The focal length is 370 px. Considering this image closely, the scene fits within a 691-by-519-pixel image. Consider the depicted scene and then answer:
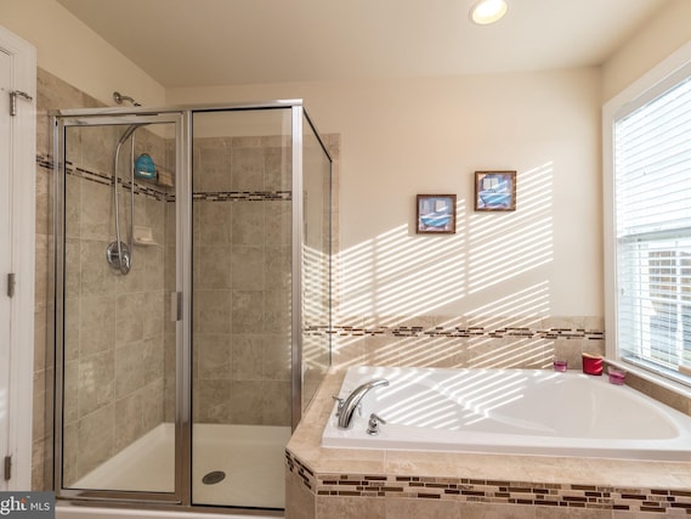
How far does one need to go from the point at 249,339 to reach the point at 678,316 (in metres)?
2.01

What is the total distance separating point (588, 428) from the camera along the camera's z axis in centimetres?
190

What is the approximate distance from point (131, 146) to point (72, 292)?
746mm

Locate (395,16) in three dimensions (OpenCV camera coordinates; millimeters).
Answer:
(246, -1188, 1798)

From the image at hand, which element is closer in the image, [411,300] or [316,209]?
[316,209]

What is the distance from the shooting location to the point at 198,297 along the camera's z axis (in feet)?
5.65

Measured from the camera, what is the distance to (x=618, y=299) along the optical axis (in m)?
2.09

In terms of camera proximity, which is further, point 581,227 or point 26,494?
point 581,227

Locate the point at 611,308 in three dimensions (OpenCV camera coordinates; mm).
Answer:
(1573, 287, 2122)

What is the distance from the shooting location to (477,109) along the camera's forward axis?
7.60 ft

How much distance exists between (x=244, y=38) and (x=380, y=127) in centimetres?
92

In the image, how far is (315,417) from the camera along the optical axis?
165 centimetres

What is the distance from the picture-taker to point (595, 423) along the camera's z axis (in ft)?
6.17

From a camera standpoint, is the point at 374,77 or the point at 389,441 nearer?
the point at 389,441

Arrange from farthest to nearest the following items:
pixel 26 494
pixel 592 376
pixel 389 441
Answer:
pixel 592 376 → pixel 26 494 → pixel 389 441

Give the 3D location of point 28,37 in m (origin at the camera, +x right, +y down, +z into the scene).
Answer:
(-1.36, -0.96, 1.64)

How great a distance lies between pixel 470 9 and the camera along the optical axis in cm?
172

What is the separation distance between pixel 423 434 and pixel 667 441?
0.86 metres

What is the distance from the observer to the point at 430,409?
2106mm

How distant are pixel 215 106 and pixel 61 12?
90cm

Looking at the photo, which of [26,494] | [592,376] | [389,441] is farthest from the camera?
[592,376]

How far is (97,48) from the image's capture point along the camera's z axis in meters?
2.02

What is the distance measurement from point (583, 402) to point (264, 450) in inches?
67.0
